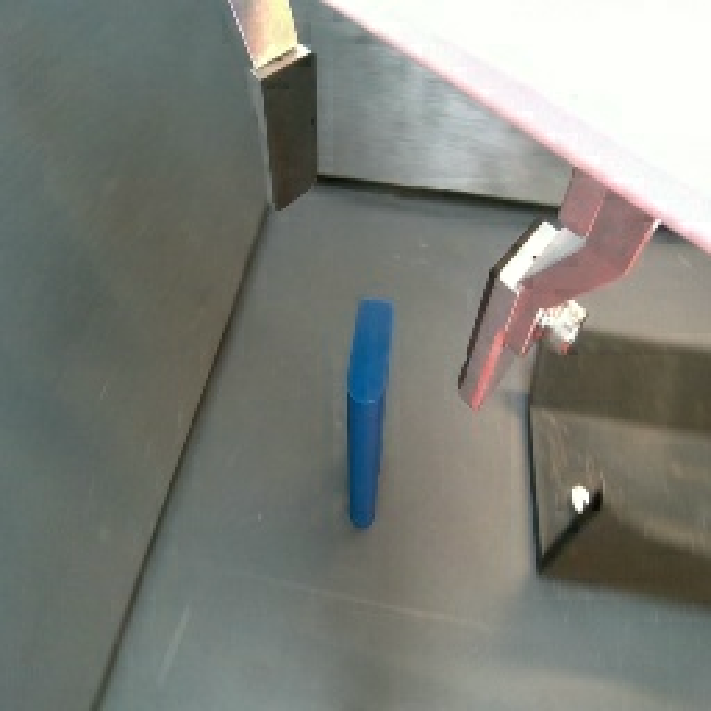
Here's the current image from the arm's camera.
* **nearer of pixel 362,118 and pixel 212,256:** Pixel 212,256
* **depth of pixel 356,104:** 14 in
* **depth to pixel 420,626:** 9 in
